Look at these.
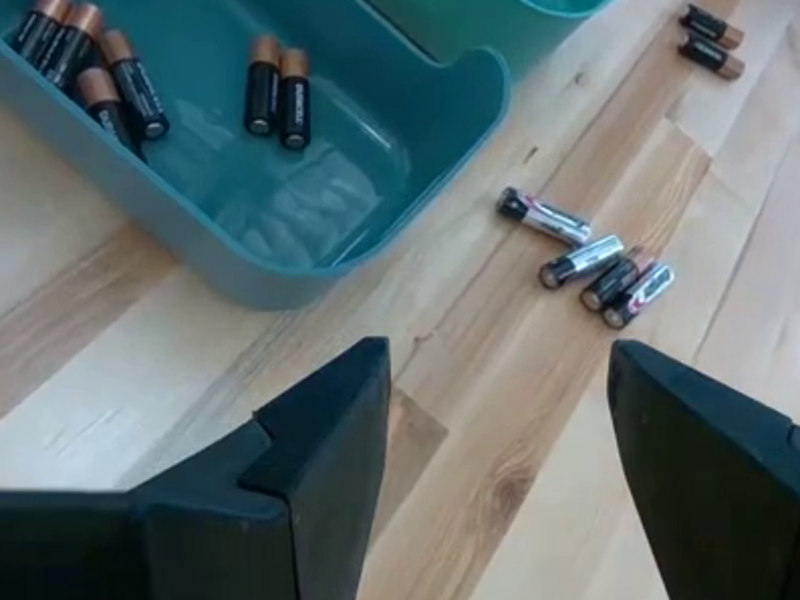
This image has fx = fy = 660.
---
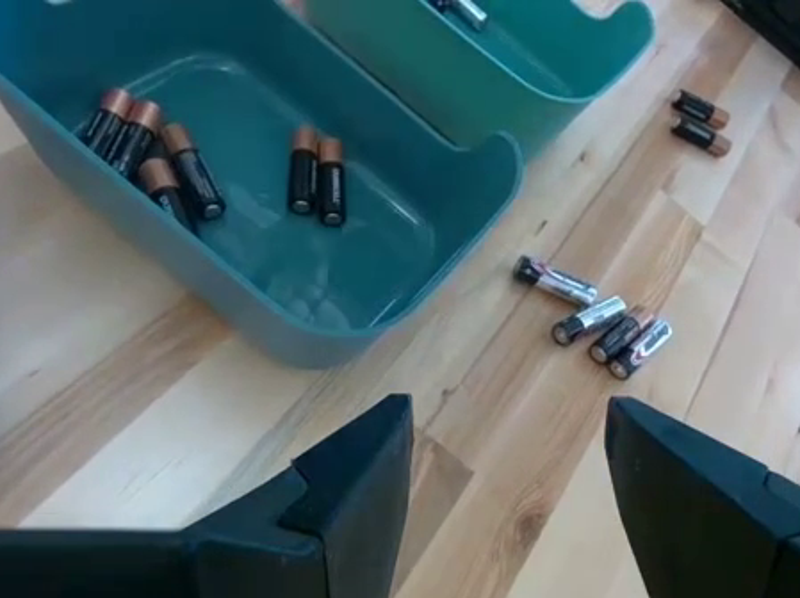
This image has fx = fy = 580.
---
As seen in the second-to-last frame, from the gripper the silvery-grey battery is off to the right.
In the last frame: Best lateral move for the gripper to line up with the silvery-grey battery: right.
